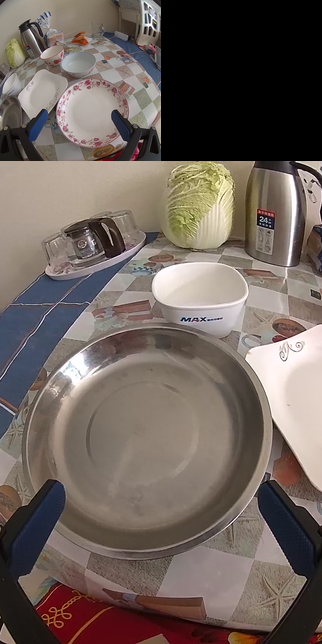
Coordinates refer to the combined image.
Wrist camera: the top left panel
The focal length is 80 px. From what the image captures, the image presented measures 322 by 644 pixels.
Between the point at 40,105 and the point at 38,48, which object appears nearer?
the point at 40,105

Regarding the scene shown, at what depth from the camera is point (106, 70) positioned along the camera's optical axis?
10.63 inches

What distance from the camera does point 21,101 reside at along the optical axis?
202 millimetres

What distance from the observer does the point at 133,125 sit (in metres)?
0.058

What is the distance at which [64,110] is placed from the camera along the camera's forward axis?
7.31 inches

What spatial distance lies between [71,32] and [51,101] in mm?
550

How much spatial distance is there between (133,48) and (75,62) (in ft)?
1.275

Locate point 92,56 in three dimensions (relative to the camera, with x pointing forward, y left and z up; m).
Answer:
(0.252, -0.040, 0.084)

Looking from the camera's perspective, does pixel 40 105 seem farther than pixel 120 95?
Yes

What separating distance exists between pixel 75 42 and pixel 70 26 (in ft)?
0.675

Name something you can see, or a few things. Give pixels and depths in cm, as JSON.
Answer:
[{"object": "floral plate", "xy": [92, 111], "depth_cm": 18.1}]

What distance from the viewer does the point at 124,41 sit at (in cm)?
42.2

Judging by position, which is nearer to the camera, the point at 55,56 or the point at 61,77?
the point at 61,77

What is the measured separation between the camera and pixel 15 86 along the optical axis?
0.765 ft

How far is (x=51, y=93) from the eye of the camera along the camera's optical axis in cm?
23.2

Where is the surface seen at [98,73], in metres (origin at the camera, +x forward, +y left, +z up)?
(0.266, -0.062, 0.025)

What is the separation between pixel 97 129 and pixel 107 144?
0.050 metres

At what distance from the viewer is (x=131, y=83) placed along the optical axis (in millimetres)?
222
